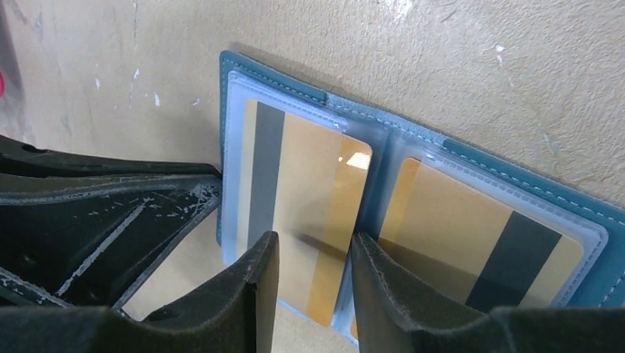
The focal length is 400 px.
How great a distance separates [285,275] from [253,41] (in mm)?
97

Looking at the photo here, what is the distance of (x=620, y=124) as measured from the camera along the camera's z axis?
90mm

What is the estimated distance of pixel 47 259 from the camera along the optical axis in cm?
15.8

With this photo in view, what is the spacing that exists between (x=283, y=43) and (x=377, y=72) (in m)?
0.041

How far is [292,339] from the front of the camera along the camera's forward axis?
0.204 m

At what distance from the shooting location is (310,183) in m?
0.145

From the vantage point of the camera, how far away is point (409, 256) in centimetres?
13.1

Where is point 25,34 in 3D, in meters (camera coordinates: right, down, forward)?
(-0.226, -0.112, 0.318)

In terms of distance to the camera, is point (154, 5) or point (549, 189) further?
point (154, 5)

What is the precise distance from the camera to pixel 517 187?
0.107 metres

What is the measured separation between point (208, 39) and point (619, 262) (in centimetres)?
16.8

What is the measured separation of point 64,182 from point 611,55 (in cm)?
17.8

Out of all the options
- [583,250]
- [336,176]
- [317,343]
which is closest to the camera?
[583,250]

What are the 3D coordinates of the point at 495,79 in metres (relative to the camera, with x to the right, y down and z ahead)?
(0.049, -0.026, 0.106)

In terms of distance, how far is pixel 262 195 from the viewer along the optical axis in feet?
0.531

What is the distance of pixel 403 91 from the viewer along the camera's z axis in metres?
0.124

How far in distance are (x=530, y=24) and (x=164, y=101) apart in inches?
6.97

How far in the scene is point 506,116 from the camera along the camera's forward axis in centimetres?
10.6

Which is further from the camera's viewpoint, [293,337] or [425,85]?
[293,337]

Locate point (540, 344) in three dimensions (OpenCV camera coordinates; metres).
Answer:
(0.019, 0.014, 0.031)

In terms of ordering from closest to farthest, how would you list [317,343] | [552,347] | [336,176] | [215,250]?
[552,347]
[336,176]
[317,343]
[215,250]

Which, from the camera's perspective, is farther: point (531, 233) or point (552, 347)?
point (531, 233)

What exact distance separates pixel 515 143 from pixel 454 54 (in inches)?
1.17
